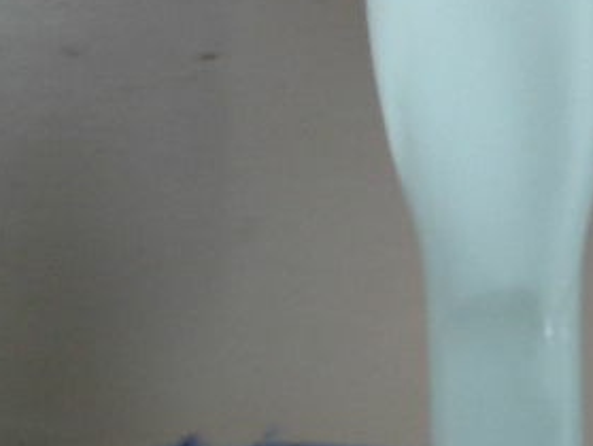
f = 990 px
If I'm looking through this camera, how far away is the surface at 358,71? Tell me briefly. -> The estimated depth of the surface at 358,71 from the camera is 276 mm.
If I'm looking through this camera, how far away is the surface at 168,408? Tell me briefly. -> The estimated depth of the surface at 168,408 from the camera is 323 mm.
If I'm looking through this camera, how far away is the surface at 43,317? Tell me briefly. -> The estimated depth of the surface at 43,317 from the camera is 315 mm.
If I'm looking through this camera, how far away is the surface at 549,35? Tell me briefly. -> The estimated depth of the surface at 549,35 from the camera is 132 mm.
